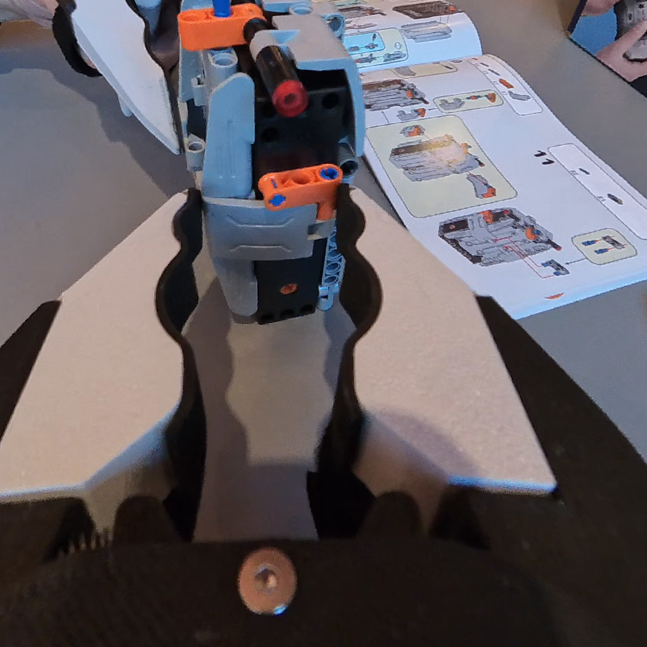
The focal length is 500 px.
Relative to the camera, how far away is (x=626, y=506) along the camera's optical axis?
2.72 inches

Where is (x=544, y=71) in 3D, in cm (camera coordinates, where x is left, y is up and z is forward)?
(-14.7, 17.2, 32.3)

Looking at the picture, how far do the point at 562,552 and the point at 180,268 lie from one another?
76mm

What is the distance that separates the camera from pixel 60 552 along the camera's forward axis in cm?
6.0

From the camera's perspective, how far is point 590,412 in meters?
0.079

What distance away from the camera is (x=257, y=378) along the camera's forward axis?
190 millimetres

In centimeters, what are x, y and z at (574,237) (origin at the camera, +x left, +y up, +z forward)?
(-11.5, 4.3, 24.0)

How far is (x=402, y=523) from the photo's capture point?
0.211 feet

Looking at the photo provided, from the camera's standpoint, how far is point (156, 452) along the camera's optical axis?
0.071m

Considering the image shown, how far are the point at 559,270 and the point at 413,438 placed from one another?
185 millimetres

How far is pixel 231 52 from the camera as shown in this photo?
11.8cm

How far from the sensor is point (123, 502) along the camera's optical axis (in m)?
0.063

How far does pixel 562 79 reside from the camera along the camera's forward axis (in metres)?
0.317

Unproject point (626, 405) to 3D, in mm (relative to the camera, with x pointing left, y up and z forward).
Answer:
(-108, -26, 201)
